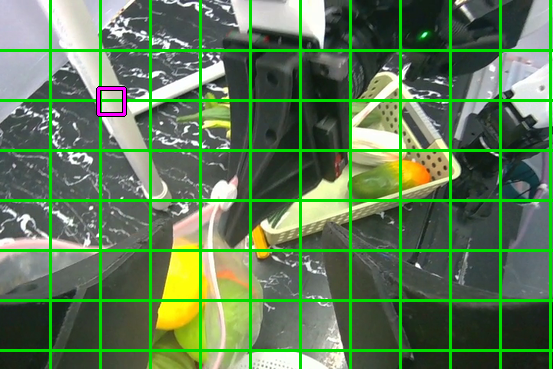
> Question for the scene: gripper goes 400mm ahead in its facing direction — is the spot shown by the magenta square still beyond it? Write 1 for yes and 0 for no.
0
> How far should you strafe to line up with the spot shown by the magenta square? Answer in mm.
left 123mm
